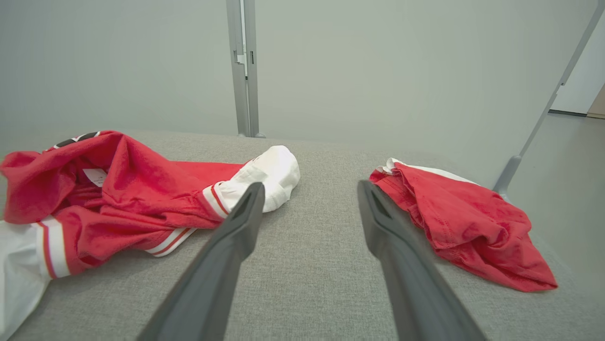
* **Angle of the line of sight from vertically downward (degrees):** 54
